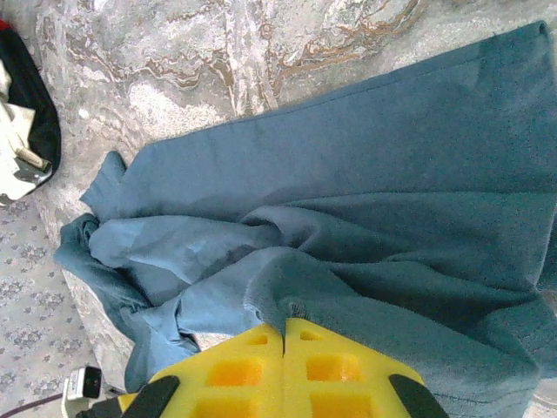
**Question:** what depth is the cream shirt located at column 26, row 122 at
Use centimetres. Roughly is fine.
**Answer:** 49 cm.

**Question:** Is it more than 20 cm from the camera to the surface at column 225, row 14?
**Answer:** Yep.

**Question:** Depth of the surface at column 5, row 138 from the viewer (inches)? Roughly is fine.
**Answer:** Estimated at 20 in.

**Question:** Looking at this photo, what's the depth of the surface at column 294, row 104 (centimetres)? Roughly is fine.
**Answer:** It's roughly 22 cm from the lens.

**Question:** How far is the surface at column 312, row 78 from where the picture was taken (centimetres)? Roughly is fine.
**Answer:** About 21 cm from the camera.

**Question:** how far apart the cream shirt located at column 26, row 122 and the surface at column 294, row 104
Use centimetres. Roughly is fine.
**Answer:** It's about 47 cm.

